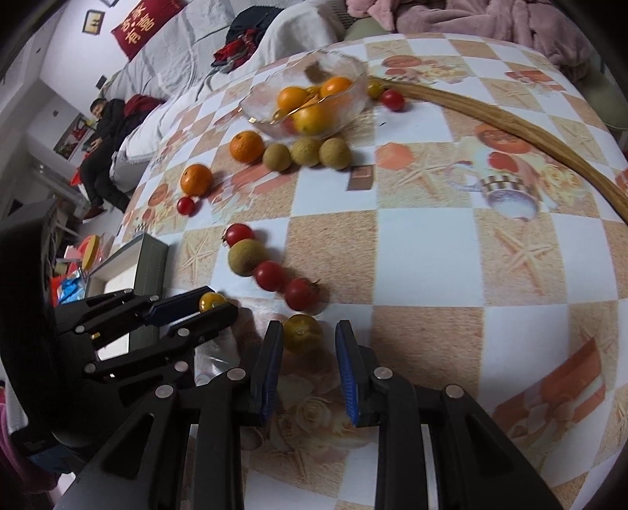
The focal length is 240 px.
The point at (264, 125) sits 17.5 centimeters from the camera.
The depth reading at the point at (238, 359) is 15.5 centimeters.
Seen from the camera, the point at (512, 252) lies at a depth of 10.6 centimeters.
